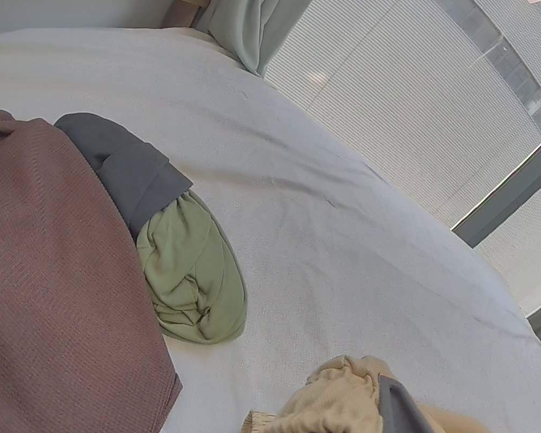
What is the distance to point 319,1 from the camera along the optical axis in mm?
946

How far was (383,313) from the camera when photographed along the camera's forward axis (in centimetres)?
38.0

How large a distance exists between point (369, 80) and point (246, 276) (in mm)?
1082

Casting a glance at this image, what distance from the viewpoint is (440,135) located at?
1098mm

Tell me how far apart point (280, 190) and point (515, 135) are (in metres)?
1.319

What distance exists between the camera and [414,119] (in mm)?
1096

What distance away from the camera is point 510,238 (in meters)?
1.148

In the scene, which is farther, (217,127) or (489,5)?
(489,5)

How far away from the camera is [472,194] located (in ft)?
3.917

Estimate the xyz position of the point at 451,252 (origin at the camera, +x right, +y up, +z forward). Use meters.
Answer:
(0.651, -0.127, 0.858)

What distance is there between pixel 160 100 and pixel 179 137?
108mm

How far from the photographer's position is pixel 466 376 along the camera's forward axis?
35.0cm

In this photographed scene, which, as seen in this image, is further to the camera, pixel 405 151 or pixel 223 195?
pixel 405 151

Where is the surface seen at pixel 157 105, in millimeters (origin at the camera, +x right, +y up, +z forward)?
(-189, 175, 445)

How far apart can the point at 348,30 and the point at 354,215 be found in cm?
86.0

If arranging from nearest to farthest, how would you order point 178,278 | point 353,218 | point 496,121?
point 178,278 < point 353,218 < point 496,121

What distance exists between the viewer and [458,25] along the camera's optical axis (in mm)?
857

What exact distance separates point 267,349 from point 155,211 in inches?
6.34

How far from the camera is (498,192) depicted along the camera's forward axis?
1.116m

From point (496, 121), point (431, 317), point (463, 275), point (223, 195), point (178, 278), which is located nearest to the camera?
point (178, 278)

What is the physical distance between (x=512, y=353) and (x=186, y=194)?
0.884m

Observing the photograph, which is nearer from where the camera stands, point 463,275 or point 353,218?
point 353,218

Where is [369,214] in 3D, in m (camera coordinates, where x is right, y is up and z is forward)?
(0.238, 0.007, 0.649)
